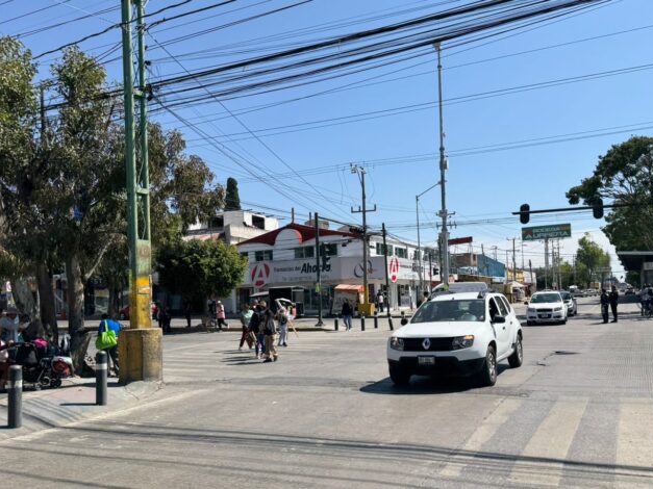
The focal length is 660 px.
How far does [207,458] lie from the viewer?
7243 millimetres

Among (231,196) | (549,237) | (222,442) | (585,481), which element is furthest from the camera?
(231,196)

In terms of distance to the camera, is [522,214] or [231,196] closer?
[522,214]

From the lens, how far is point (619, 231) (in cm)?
4956

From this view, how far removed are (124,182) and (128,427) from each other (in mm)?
6886

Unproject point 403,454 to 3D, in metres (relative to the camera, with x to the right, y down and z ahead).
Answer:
(0.82, 2.24, 6.97)

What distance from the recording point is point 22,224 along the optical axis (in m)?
13.8

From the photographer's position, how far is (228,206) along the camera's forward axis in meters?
75.4

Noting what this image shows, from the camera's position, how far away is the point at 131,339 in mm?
12943

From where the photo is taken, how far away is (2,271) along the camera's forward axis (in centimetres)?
1339

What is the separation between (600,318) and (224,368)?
23.2 m

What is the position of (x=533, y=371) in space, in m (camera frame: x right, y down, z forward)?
(4.22, 2.60, 13.20)

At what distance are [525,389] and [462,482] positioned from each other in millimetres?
5407

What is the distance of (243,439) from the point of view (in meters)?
8.14

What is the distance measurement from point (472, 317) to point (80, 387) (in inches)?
298

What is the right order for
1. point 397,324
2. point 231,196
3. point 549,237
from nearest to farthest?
point 397,324
point 549,237
point 231,196

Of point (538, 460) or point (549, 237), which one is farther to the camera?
point (549, 237)

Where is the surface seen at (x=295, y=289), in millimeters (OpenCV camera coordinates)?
(-2428, 3543, 51499)

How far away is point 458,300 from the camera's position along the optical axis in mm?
12735

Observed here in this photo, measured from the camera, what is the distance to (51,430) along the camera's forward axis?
31.4 ft

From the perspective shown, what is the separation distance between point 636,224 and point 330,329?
76.2ft

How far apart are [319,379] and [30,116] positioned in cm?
823

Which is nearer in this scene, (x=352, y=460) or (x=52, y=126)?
(x=352, y=460)
